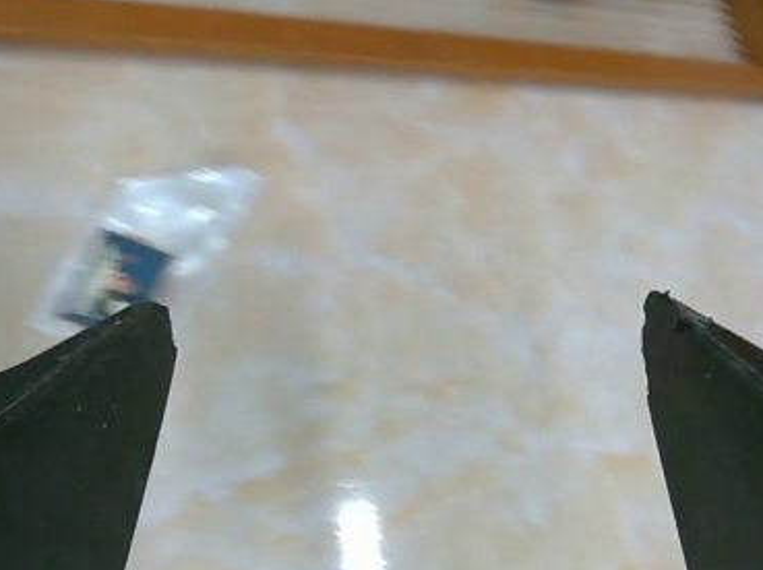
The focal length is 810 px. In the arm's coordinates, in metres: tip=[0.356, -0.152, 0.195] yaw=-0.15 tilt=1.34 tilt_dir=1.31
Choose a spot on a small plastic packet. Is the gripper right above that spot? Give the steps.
Small plastic packet: at (164, 228)
Spot straight below the gripper: (199, 456)
Offset right in the picture ≈ -0.024 m
Offset up in the picture ≈ 0.084 m
Picture right, in the arm's axes = (cos(yaw), sin(yaw)) = (cos(-0.15), sin(-0.15)) = (0.989, -0.149)
Picture up, in the arm's axes = (-sin(yaw), cos(yaw)) = (0.149, 0.989)
Move = offset right × picture right + offset up × picture up = -0.024 × (0.989, -0.149) + 0.084 × (0.149, 0.989) = (-0.011, 0.087) m
New position = tip + move = (0.356, -0.152) + (-0.011, 0.087) = (0.345, -0.065) m
Distance to move = √((-0.011)² + 0.087²) = 0.088 m
Lined up (within 0.02 m)? 0.088 ≥ 0.02, so no
